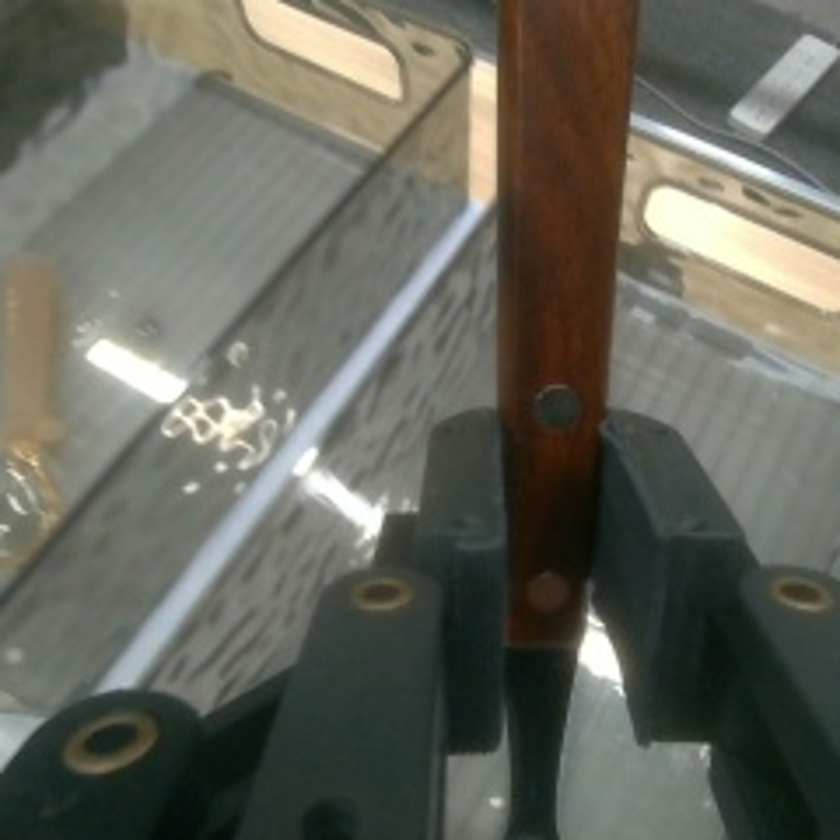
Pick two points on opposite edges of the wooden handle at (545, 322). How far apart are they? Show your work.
Physical size ~ 1.2 cm
Edges: (498, 320), (610, 325)
Size in the image = sqrt((610 - 498)**2 + (325 - 320)**2) = 112 px
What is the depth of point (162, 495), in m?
0.226
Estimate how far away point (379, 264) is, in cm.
28.2
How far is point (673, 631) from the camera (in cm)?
7.2
